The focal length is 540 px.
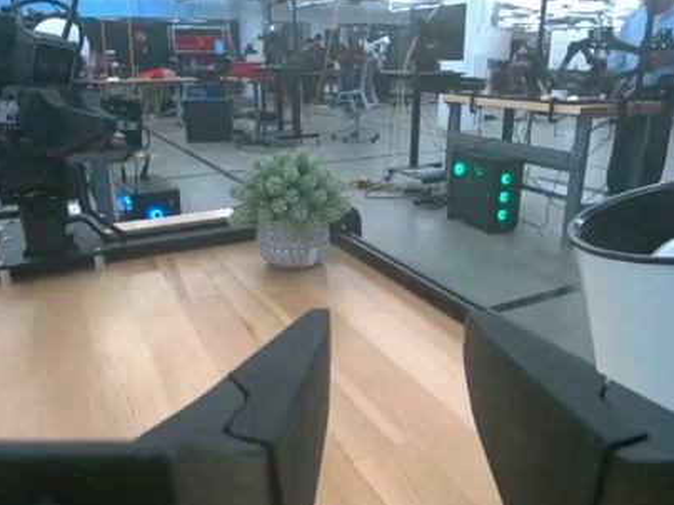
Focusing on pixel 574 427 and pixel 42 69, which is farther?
pixel 42 69

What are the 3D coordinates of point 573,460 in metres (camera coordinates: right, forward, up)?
(0.030, 0.066, -0.026)

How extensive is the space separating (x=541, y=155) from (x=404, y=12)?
215.4 centimetres

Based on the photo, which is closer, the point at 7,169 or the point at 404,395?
the point at 404,395

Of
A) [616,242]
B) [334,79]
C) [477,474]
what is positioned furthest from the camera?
[334,79]

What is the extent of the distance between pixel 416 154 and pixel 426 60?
3.141 feet

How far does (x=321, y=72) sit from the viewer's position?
16.481 ft

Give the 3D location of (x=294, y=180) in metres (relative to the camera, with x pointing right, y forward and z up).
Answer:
(-0.050, 0.634, 0.084)

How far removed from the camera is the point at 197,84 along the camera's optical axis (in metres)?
4.95

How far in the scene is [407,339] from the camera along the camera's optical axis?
1.702 feet

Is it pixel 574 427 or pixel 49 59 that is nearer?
pixel 574 427

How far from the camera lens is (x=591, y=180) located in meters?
3.73

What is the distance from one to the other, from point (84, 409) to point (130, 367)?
0.06 metres

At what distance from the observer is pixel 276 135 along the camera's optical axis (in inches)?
197.47

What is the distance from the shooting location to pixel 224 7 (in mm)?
4915

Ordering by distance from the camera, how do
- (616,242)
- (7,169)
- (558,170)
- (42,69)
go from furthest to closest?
(558,170)
(7,169)
(42,69)
(616,242)

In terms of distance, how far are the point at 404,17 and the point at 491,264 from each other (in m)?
2.72

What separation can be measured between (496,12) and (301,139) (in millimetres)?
2007

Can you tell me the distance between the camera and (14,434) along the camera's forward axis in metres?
0.38

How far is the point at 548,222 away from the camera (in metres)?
3.85

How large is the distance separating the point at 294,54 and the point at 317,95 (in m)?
0.43

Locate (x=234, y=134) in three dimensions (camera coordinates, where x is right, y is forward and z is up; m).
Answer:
(-0.956, 5.038, 1.105)

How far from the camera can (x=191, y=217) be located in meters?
0.90
